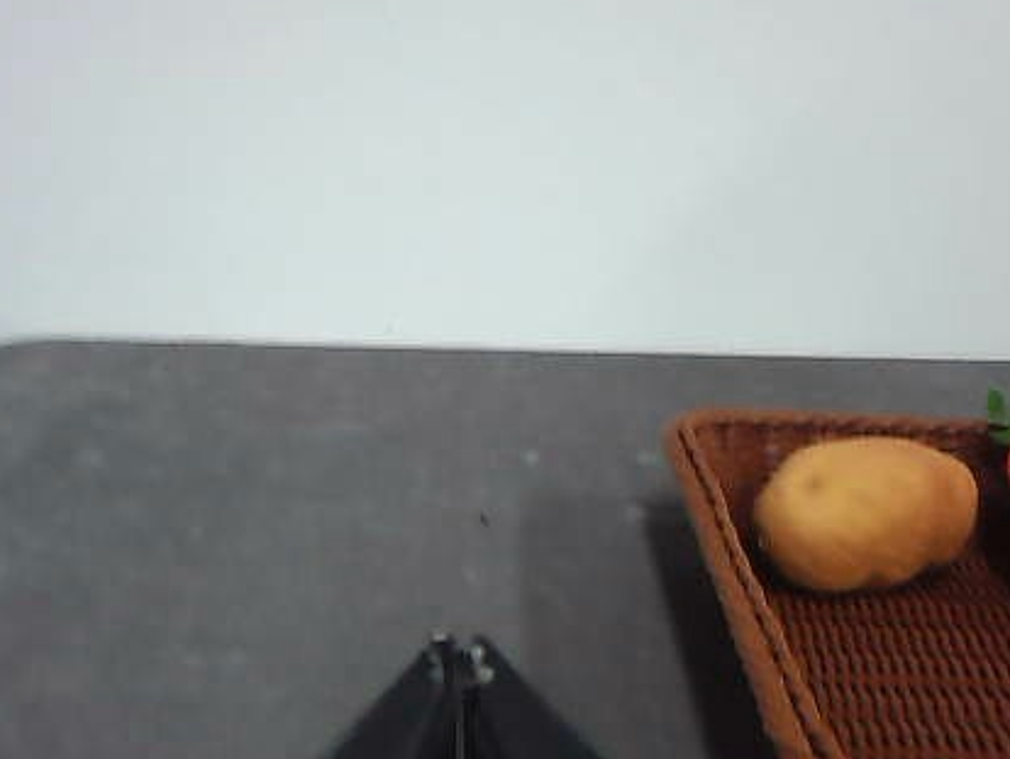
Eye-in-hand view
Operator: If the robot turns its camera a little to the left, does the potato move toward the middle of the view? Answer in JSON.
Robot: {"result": "no"}
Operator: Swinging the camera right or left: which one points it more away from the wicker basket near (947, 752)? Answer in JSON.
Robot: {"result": "left"}
